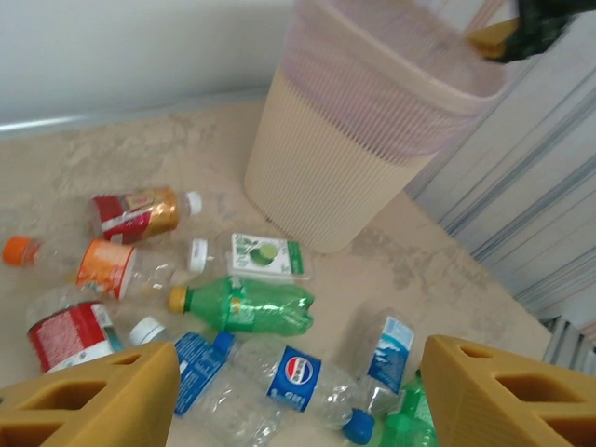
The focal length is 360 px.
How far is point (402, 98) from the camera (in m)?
0.343
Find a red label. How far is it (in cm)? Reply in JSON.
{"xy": [71, 332], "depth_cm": 29.9}
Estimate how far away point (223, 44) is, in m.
0.715
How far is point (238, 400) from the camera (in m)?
0.337
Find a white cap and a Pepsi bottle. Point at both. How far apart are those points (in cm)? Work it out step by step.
White cap: at (147, 328), depth: about 34.8 cm
Pepsi bottle: at (313, 386), depth: about 35.6 cm
Offset across the image: about 17.1 cm
Depth offset = 35.6 - 34.8 = 0.8 cm
Straight-line distance = sqrt(offset across the image^2 + depth offset^2) = sqrt(17.1^2 + 0.8^2) = 17.1 cm
